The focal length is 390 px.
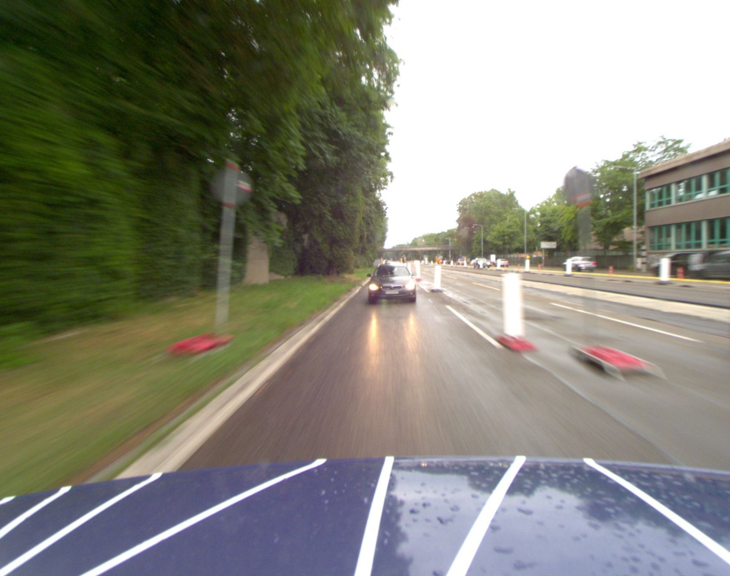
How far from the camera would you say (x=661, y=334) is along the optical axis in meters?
8.15

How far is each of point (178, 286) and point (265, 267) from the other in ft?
30.5

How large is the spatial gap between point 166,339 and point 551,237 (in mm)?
64079

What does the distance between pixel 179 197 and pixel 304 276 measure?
1494 centimetres

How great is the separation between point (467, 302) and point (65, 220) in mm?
12703

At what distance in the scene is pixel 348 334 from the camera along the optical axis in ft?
29.9

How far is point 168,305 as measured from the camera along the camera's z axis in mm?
10845

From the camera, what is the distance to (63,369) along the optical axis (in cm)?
515

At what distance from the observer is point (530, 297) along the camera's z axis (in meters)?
16.3

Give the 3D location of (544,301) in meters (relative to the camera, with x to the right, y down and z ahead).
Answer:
(7.10, 0.51, 14.80)

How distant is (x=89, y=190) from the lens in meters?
6.74

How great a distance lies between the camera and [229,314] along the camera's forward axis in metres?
9.63

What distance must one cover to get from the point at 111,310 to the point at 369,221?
43.0m

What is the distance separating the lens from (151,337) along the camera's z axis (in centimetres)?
710

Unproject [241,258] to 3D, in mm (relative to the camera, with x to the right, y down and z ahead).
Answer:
(-4893, -1210, 15907)

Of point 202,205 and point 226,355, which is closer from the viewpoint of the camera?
point 226,355

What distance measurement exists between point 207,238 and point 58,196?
25.8 ft

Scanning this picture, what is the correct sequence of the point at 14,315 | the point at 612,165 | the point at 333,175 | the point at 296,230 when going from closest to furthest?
the point at 14,315
the point at 333,175
the point at 296,230
the point at 612,165

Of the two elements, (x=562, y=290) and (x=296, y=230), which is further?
(x=296, y=230)

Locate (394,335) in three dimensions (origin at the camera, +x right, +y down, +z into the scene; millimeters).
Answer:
(732, 1088, 9092)

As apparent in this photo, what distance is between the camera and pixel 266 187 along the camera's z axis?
14061mm

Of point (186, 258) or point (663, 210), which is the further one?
point (663, 210)

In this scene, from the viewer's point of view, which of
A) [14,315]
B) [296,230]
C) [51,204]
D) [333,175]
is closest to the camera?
[14,315]
